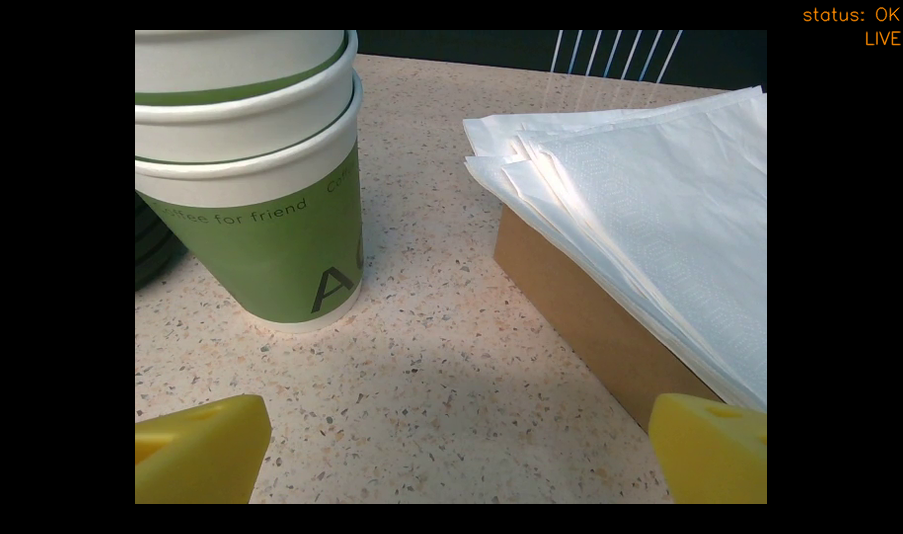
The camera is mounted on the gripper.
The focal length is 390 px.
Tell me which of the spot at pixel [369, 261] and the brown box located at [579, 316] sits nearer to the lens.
The brown box located at [579, 316] is the nearer one.

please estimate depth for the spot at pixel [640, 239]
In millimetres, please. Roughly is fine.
165mm from the camera.

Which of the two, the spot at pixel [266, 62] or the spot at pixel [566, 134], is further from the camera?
It's the spot at pixel [566, 134].

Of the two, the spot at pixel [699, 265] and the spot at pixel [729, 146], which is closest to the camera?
The spot at pixel [699, 265] sits closer.

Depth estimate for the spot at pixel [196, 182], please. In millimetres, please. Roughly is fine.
Close to 115mm.

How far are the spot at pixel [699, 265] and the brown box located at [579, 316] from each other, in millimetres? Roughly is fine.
Around 56mm.

